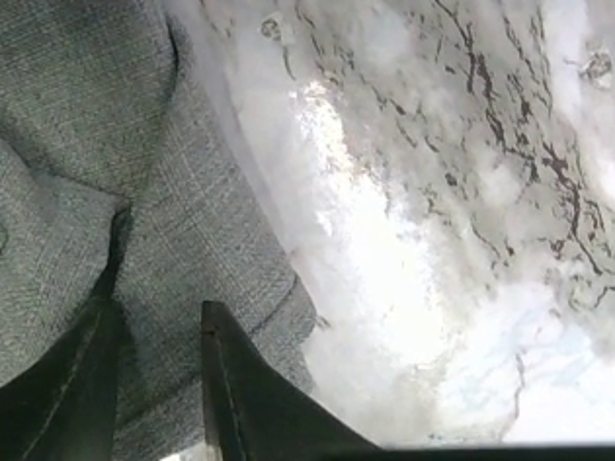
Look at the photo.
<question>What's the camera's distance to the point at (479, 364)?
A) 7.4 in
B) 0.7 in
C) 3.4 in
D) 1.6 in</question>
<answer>A</answer>
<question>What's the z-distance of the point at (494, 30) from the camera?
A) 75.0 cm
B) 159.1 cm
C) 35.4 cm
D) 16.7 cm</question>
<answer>D</answer>
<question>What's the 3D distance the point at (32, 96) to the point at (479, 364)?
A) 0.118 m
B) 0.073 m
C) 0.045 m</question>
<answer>A</answer>
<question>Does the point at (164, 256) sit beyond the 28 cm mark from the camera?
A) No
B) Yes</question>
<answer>A</answer>
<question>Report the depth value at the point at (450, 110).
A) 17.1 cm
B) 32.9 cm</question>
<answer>A</answer>
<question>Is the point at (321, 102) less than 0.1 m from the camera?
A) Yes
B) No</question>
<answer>B</answer>
